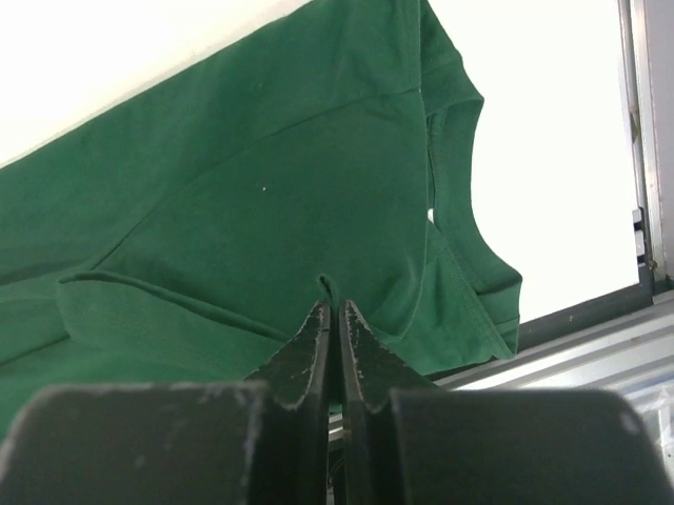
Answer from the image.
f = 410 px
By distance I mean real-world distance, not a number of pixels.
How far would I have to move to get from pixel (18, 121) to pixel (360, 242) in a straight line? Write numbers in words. Twenty-three centimetres
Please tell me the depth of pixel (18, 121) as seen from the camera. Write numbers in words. Twenty-six centimetres
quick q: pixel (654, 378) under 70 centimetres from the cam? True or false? True
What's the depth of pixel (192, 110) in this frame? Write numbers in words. Twenty-four centimetres
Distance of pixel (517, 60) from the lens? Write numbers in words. Twenty-eight centimetres
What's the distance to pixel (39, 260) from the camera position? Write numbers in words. Twenty-six centimetres
